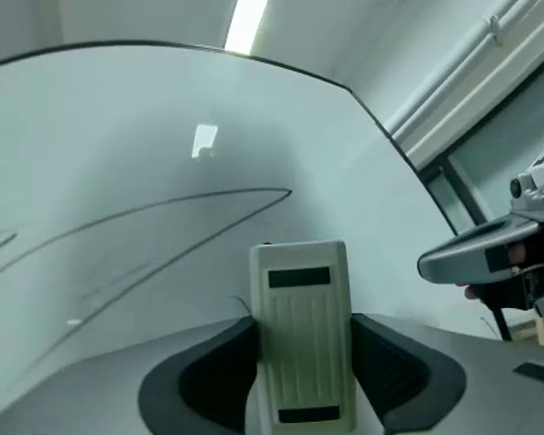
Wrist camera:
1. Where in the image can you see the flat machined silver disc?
I don't see the flat machined silver disc anywhere in the frame.
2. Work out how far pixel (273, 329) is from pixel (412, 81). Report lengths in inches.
Just about 82.8 inches.
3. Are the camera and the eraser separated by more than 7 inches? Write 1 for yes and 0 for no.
0
